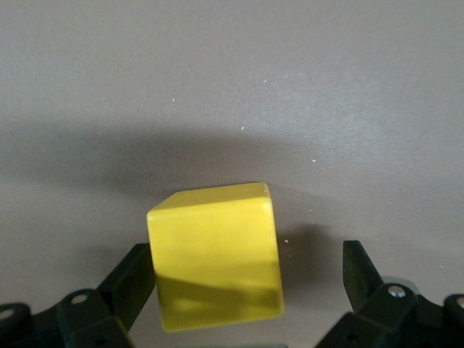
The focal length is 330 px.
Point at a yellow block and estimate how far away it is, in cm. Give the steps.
Pixel: (216, 268)
Edges: (153, 265), (278, 248)
Size in pixels = sqrt((278 - 153)^2 + (265 - 248)^2) = 126 px
Physical size ≈ 5.1 cm
Depth = focal length * physical size / size in pixels = 330 * 5.1 / 126 = 13.4 cm
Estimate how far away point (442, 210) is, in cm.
18.1
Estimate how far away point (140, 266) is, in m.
0.140
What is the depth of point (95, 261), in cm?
17.2
